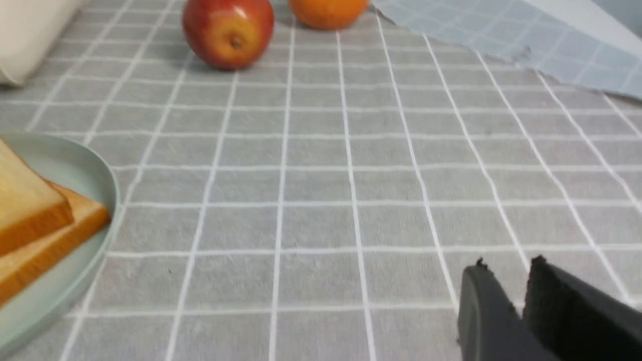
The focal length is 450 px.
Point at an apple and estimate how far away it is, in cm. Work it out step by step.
Position in the image: (228, 25)
Opposite edges: (184, 35), (272, 35)
Span in the image = 272 - 184 = 88 px
Physical span ≈ 7.5 cm
Depth = focal length · physical span / span in the image = 450 · 7.5 / 88 = 38.4 cm
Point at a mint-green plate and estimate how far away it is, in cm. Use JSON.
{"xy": [58, 158], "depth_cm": 30.0}
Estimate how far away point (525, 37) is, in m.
0.50
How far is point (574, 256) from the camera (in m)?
0.27
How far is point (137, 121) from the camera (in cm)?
35.7
